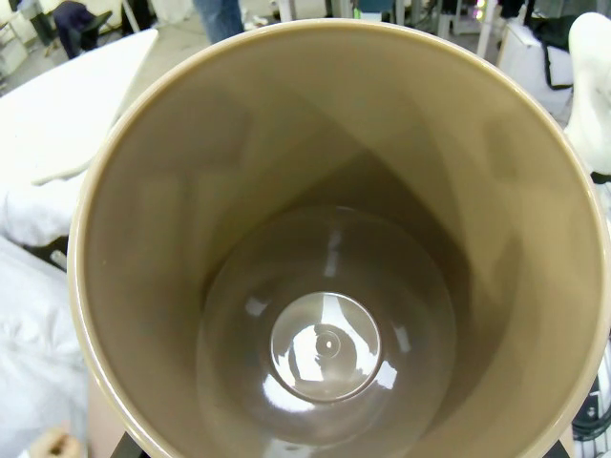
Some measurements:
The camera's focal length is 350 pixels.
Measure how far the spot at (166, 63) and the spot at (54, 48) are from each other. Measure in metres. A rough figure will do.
Approximately 2.2 metres

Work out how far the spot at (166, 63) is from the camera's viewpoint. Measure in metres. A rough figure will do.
Approximately 2.6 metres

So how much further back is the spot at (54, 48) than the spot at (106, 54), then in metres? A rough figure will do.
Approximately 2.2 metres

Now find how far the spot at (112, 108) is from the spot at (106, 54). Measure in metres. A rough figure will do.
Approximately 0.4 metres

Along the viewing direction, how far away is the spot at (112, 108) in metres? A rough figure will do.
Approximately 0.7 metres

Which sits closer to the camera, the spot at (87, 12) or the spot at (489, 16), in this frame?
The spot at (489, 16)

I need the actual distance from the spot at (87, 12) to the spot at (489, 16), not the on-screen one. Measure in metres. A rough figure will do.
Approximately 3.7 metres

